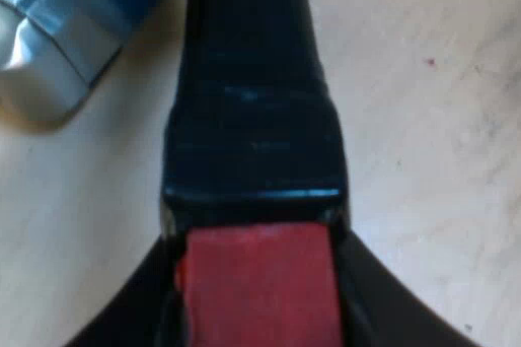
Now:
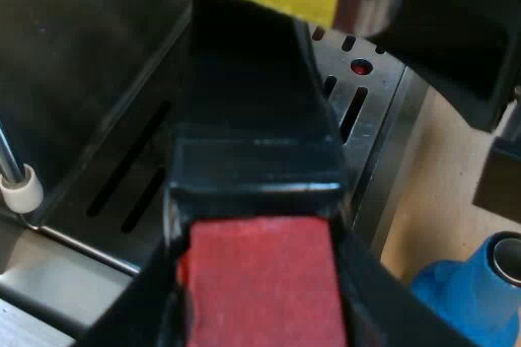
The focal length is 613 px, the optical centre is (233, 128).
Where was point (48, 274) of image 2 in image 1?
out of view
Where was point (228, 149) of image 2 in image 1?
moved
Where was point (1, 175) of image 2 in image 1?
out of view
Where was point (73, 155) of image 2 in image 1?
out of view
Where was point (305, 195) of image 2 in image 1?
moved
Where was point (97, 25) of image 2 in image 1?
out of view
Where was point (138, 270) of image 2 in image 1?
on the gripper
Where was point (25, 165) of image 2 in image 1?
out of view
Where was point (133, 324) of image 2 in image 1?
on the gripper
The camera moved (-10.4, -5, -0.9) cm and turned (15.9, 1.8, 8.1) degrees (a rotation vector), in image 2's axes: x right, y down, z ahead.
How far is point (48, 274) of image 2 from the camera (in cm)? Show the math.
In image 1: out of view, so can't triangulate
Estimated depth ≈ 23.7 cm
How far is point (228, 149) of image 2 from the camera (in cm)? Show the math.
In image 1: it moved, so can't triangulate
Estimated depth ≈ 8.9 cm
